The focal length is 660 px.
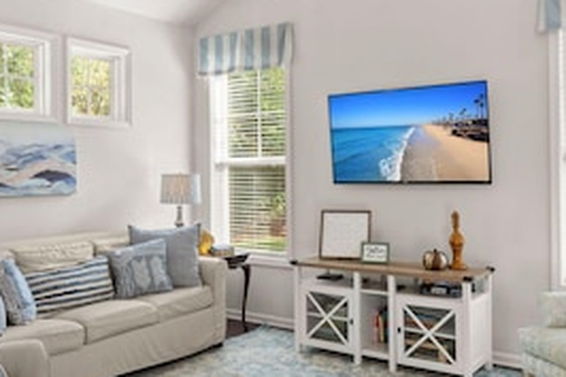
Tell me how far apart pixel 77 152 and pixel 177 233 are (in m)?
1.01

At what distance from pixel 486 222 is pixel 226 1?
2954 millimetres

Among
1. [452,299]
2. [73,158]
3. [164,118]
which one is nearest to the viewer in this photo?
[452,299]

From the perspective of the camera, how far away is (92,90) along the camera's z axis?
17.4 feet

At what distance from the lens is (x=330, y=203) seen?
17.4 ft

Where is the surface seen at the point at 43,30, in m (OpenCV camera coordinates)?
(-1.78, -1.17, 4.78)

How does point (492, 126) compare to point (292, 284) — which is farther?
point (292, 284)

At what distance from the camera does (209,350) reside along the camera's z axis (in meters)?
4.81

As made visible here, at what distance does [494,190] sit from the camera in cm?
457

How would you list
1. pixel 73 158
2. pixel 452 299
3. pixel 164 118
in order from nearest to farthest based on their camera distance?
pixel 452 299 < pixel 73 158 < pixel 164 118

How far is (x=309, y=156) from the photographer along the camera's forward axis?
543cm

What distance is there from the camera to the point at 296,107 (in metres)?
5.49

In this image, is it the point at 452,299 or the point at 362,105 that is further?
the point at 362,105

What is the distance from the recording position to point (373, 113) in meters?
5.01

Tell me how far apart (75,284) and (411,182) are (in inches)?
96.4

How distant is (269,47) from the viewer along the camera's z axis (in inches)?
218

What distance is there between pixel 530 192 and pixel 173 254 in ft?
8.12

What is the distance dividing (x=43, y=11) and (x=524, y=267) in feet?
12.5

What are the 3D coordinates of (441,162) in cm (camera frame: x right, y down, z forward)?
(110, -18, 473)

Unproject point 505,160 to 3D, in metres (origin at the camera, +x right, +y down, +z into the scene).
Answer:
(1.47, -0.19, 4.51)

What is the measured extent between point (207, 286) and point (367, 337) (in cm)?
118

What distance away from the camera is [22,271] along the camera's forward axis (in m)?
4.10

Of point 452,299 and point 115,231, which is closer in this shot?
point 452,299
